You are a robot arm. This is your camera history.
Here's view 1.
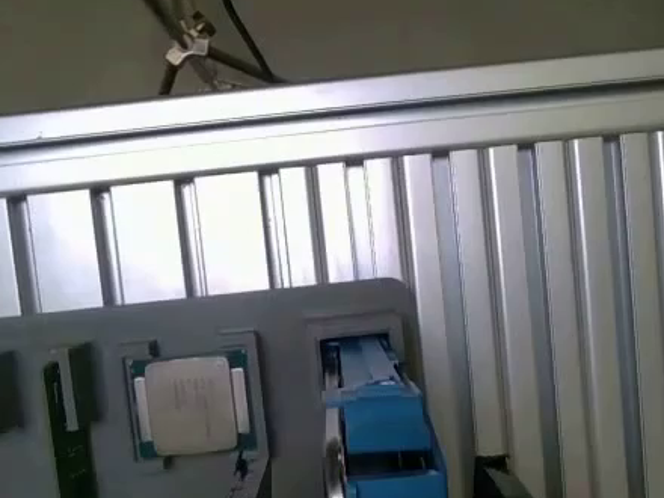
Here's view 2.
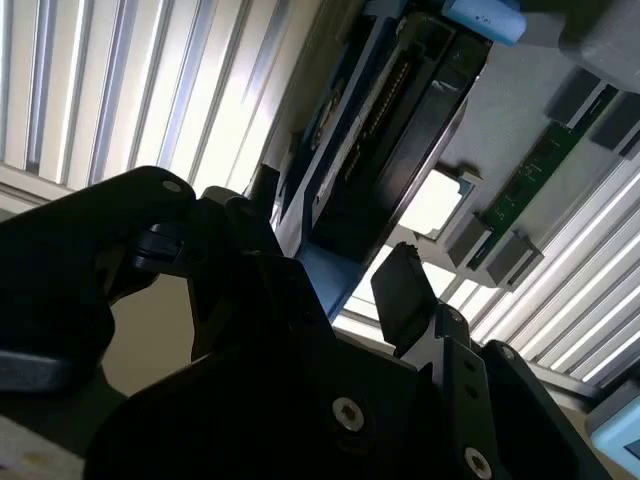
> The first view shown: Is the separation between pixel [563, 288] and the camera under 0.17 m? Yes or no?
No
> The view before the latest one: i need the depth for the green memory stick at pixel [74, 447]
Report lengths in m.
~0.252 m
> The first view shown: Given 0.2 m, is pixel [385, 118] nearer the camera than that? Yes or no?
No
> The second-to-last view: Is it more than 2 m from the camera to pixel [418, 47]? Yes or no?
No
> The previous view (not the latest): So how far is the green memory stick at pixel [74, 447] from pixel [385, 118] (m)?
~0.203 m
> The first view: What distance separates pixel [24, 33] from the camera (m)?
~1.036 m
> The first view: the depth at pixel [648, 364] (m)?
~0.276 m
